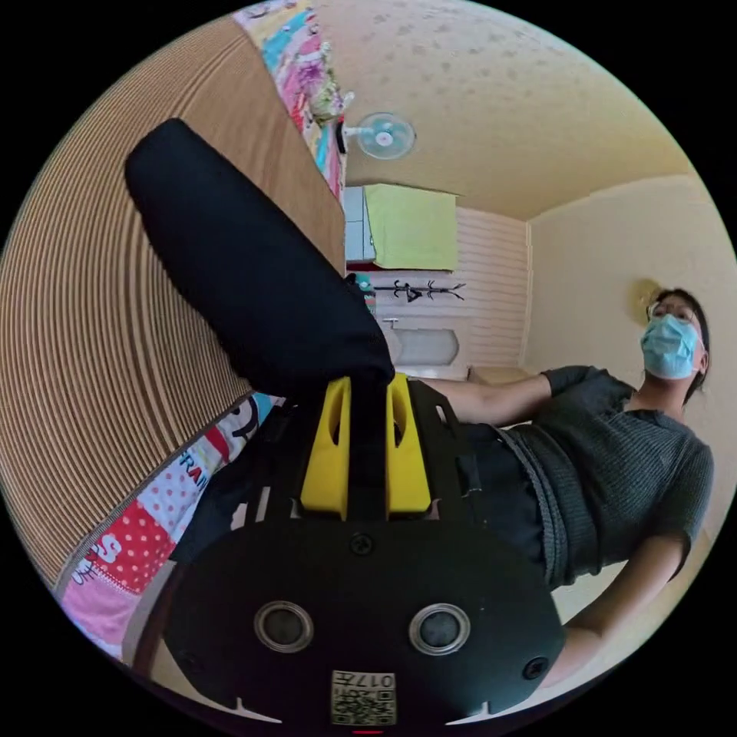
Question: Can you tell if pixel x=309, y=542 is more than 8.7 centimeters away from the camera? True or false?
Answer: False

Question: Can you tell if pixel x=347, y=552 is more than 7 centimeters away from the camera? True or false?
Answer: False

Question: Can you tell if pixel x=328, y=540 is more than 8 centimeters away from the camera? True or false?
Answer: False

